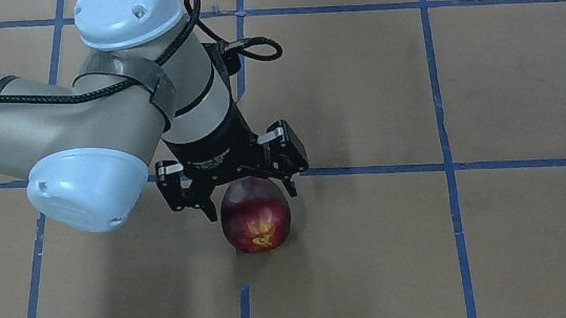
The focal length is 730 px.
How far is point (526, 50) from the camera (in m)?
0.937
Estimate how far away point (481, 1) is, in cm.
96.6
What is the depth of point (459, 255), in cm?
83.0
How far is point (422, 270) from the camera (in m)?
0.827
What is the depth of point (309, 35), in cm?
95.7
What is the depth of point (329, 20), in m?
0.970
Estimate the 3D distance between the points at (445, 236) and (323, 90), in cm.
23.8
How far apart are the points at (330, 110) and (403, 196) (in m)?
0.142
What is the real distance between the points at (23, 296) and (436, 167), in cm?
50.4
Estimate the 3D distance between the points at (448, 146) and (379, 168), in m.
0.090
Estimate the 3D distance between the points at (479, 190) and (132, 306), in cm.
42.4
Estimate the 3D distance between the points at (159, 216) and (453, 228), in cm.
34.1
